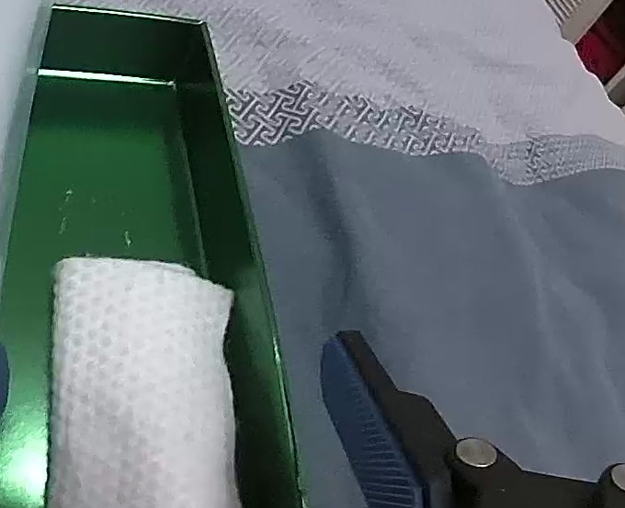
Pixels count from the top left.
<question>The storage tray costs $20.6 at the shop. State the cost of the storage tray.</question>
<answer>The storage tray costs $20.6.</answer>
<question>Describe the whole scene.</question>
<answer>A shiny green tray with a folded white cloth inside sits on a fabric-covered surface. The fabric is plain blue-grey in one part and pale in another, with a patterned band between them. A black and blue gripper finger reaches in from the bottom edge.</answer>
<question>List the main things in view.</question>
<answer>Green tray, white cloth, grey fabric, gripper finger</answer>
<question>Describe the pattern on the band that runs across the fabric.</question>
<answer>Interlocking geometric lattice</answer>
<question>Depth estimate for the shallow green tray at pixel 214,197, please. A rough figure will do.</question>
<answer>Roughly 0.19 meters.</answer>
